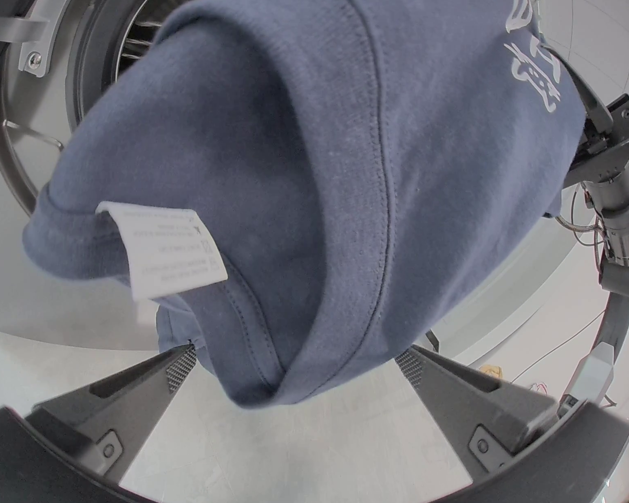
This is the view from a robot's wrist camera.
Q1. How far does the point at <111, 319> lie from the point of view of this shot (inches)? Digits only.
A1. 8

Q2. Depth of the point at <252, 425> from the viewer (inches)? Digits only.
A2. 15

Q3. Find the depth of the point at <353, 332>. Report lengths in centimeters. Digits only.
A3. 7

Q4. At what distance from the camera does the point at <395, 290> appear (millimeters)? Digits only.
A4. 70

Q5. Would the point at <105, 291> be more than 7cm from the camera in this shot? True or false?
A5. True.

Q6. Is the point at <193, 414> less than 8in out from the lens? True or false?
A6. False.

